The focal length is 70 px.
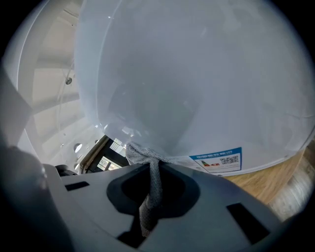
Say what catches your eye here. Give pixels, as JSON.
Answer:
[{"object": "blue-edged sticker", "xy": [216, 161]}, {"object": "grey cloth", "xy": [152, 185]}]

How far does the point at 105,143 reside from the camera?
16.87 inches
